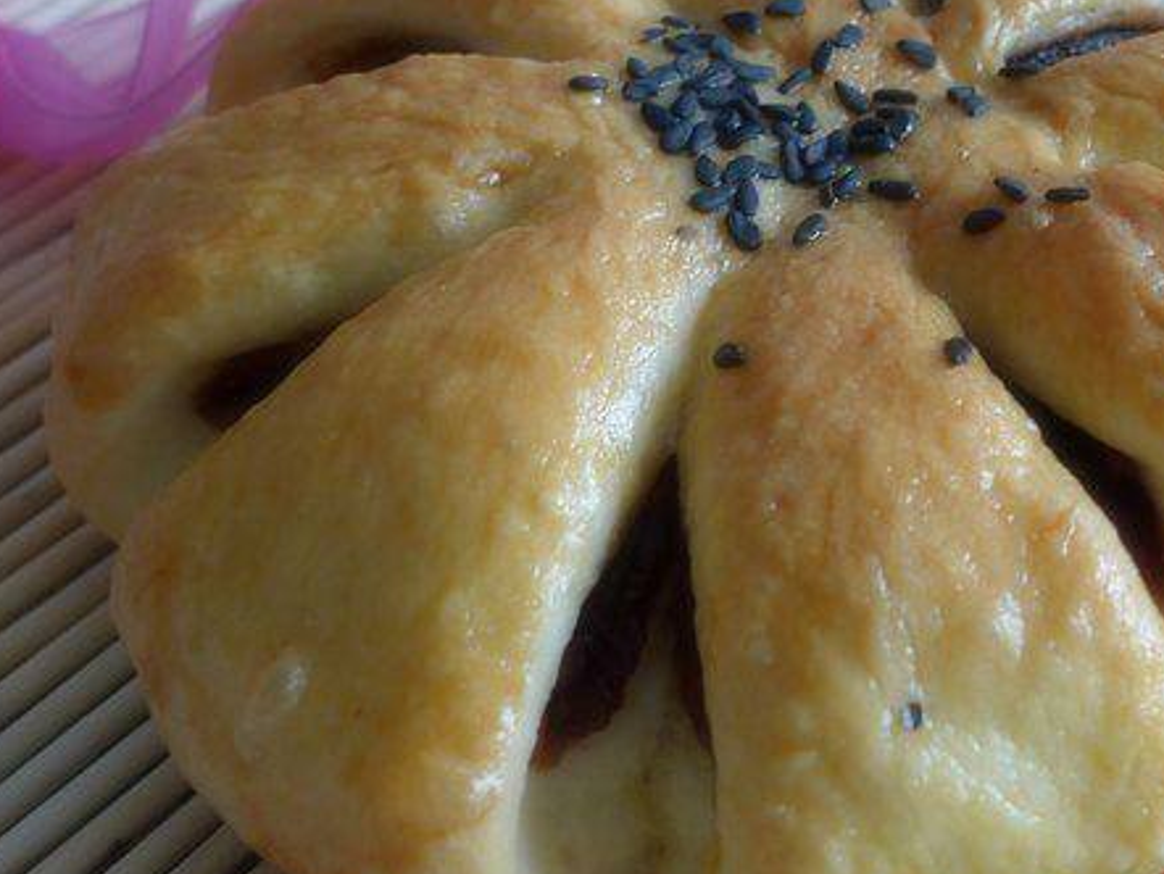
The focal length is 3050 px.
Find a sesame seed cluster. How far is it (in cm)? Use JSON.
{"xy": [778, 114], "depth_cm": 21.8}
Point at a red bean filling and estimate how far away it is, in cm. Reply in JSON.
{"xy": [617, 622], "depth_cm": 20.1}
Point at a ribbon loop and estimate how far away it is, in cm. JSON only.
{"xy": [161, 30], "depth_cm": 26.3}
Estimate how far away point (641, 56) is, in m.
0.225
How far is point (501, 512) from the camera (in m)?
0.196
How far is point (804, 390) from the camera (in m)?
0.200
